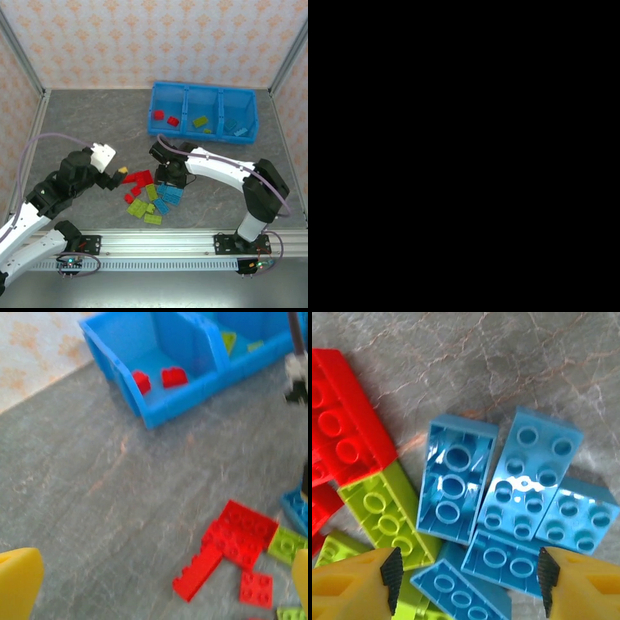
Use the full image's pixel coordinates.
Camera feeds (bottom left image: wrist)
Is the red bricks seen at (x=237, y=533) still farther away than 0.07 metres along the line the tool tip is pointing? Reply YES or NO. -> YES.
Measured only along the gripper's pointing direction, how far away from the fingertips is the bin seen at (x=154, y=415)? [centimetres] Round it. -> Roughly 31 centimetres.
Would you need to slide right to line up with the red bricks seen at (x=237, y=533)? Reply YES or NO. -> YES.
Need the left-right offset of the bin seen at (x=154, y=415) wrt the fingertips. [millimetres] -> Left: 20 millimetres.
